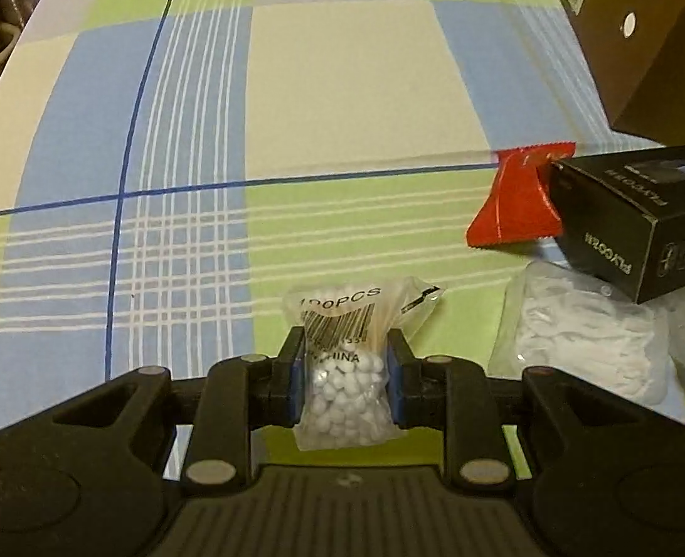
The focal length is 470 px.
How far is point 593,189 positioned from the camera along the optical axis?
0.623 feet

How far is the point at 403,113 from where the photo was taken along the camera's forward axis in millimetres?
276

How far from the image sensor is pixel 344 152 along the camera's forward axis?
261 millimetres

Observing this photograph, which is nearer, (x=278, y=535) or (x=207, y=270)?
(x=278, y=535)

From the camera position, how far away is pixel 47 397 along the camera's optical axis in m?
0.19

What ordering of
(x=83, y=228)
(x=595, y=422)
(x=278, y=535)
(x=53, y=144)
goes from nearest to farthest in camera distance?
1. (x=278, y=535)
2. (x=595, y=422)
3. (x=83, y=228)
4. (x=53, y=144)

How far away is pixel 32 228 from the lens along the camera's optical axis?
227mm

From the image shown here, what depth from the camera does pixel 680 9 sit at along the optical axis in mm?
183

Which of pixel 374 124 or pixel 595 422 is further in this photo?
pixel 374 124

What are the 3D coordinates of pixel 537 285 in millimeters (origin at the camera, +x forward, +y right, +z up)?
(205, 90, -5)

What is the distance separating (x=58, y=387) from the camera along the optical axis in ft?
0.64

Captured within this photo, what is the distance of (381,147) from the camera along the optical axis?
0.26 meters

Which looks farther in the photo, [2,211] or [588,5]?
[588,5]

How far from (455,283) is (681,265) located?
0.12 metres

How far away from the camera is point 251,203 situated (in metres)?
0.24

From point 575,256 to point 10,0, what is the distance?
1.65 m

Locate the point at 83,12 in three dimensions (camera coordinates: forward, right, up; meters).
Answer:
(0.311, -0.228, 0.223)

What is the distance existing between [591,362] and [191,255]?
199mm

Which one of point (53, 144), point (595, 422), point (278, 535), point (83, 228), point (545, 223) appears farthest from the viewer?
point (53, 144)

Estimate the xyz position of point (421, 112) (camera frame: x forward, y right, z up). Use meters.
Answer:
(0.277, 0.050, 0.103)

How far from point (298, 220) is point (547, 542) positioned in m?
0.21

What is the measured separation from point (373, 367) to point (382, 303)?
2.6 centimetres

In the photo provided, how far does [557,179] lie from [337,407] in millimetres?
156
